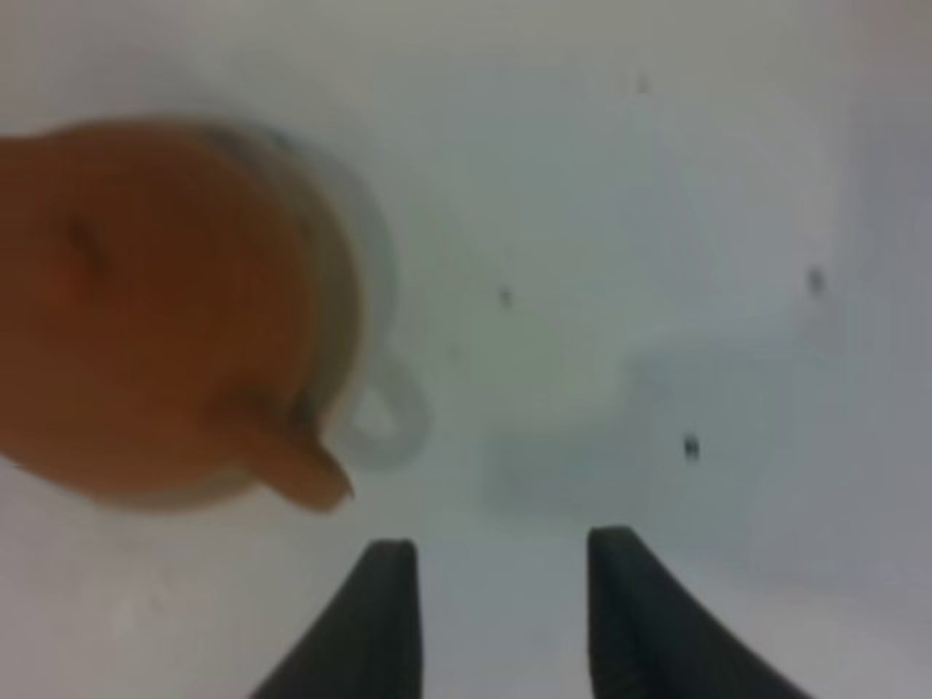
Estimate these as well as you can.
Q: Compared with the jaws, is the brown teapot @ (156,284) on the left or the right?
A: The brown teapot @ (156,284) is positioned to the gripper's left.
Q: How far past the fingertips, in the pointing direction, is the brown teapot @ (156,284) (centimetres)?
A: Counting only the direction the gripper points, the brown teapot @ (156,284) is ahead of the jaw tips by 9.0 centimetres.
